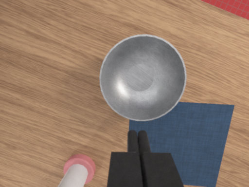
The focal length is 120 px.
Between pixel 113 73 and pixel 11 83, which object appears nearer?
pixel 113 73

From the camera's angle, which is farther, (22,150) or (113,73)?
(22,150)

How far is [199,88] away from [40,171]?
52.1 centimetres

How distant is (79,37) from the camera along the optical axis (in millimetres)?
299

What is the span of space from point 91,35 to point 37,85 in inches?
7.79

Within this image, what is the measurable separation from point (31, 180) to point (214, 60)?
2.060ft

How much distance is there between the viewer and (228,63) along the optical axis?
11.48 inches

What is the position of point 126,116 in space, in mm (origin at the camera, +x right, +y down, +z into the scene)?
(4, 48, 257)

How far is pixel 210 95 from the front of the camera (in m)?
0.309

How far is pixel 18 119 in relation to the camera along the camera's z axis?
35.3 centimetres

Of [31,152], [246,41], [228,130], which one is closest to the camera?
[246,41]

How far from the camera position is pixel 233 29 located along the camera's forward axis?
0.909ft

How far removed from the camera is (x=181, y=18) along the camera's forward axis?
0.278m

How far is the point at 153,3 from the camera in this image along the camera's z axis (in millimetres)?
276

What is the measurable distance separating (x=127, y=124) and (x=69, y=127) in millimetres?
166

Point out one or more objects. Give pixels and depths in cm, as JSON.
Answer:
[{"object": "bowl", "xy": [143, 77], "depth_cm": 30.5}]

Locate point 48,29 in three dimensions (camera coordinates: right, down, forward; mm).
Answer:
(-183, -155, 300)

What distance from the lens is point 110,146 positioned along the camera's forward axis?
13.92 inches
